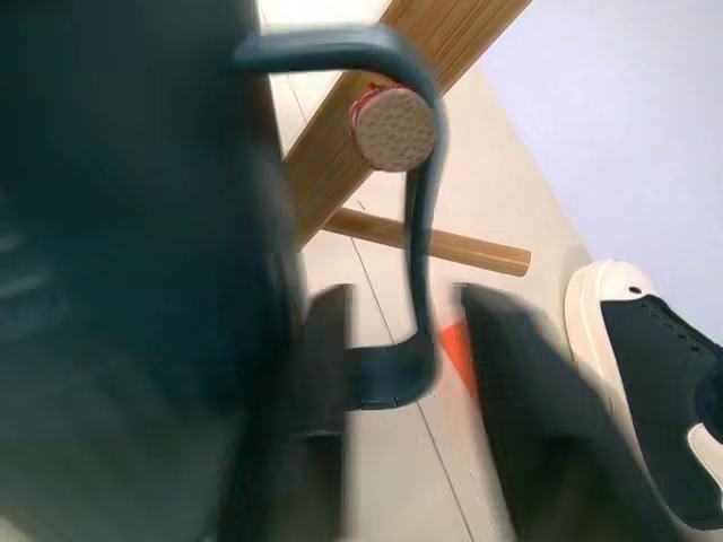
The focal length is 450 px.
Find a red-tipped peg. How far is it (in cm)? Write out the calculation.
Pixel: (392, 127)
Edge pixels: (350, 127), (433, 127)
Apparent size = 433 - 350 = 83 px
Physical size ≈ 1.2 cm
Depth = focal length × physical size / apparent size = 450 × 1.2 / 83 = 6.5 cm
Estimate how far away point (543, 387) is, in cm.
6.4
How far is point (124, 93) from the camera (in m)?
0.058
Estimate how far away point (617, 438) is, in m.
0.060
